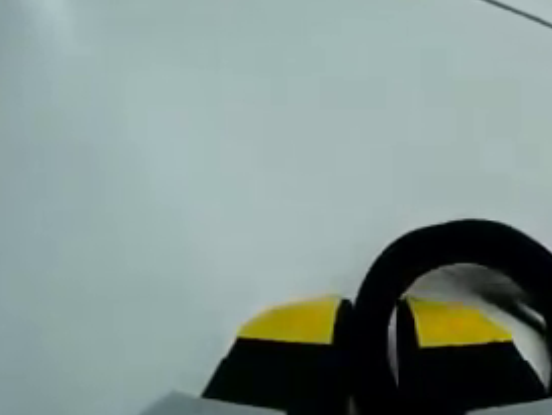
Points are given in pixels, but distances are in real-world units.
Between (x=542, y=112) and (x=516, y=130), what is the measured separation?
3.1 cm

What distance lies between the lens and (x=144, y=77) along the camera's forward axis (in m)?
0.256

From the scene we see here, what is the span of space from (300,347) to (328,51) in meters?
0.216

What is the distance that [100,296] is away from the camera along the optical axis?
15.5 cm

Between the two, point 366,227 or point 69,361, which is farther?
point 366,227

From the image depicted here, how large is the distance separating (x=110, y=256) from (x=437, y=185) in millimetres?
143

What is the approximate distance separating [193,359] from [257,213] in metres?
0.067

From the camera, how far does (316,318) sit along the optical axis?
10.8cm

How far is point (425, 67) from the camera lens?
245mm

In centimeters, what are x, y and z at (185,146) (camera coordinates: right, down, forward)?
(-4.5, -2.8, 20.8)

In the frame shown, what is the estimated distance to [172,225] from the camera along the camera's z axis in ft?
0.578

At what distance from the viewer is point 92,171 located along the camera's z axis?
0.660 feet

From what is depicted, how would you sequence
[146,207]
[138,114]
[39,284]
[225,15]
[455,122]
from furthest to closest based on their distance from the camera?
[225,15]
[138,114]
[455,122]
[146,207]
[39,284]

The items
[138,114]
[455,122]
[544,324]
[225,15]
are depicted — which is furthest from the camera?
[225,15]

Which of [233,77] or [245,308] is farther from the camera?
[233,77]

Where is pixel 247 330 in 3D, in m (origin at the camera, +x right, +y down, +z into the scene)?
(-0.008, 0.031, 0.105)

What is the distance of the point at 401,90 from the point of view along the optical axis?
0.756 ft

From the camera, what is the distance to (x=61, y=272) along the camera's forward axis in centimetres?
16.2

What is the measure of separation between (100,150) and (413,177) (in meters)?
0.157

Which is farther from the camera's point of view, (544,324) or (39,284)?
(39,284)

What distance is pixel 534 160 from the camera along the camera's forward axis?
0.183m

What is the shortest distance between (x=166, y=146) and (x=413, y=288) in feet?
0.441

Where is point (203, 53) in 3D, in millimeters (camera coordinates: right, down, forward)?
(-52, -100, 272)
